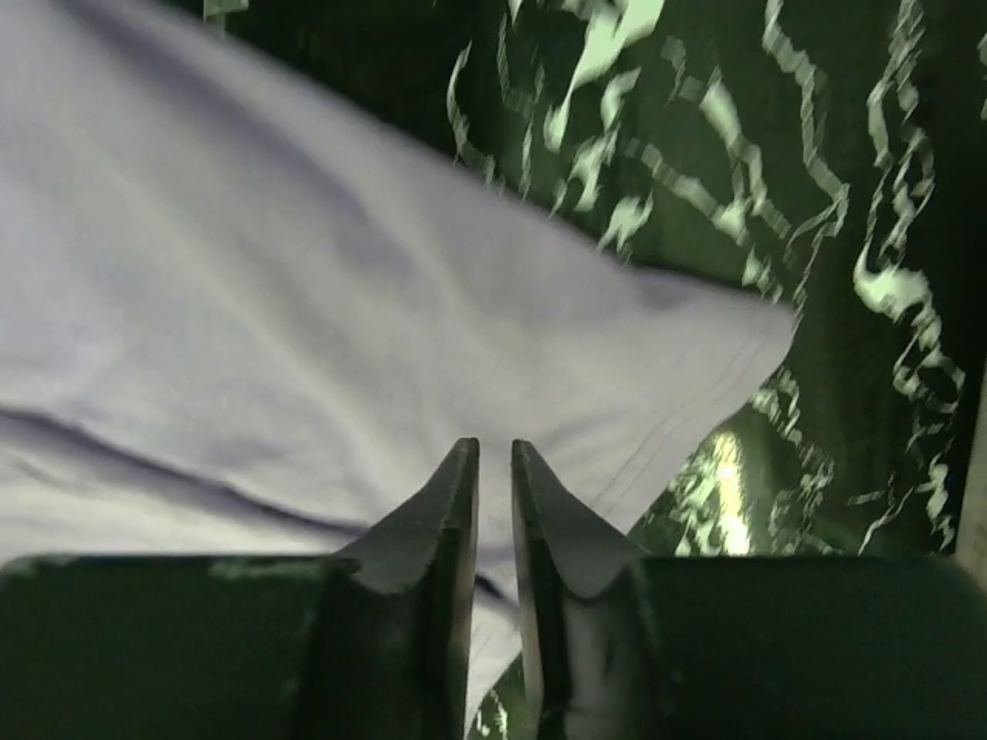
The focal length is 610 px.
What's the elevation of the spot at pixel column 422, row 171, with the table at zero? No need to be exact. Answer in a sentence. Relative to the table, the height of the spot at pixel column 422, row 171 is 0cm.
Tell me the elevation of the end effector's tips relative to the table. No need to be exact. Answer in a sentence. To bring its tips level with the table, the hand must descend 5cm.
